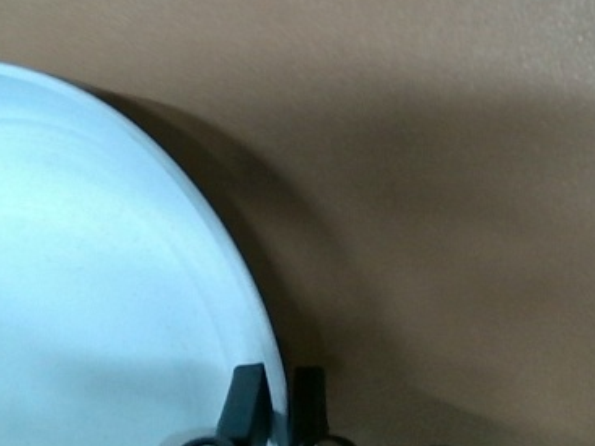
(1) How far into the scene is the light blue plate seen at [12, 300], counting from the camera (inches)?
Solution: Close to 7.6 in.
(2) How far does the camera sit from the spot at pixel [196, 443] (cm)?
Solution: Somewhere near 12.3 cm.
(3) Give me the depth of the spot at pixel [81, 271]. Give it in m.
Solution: Its depth is about 0.185 m.
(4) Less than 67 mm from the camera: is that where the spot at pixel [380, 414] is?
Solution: no
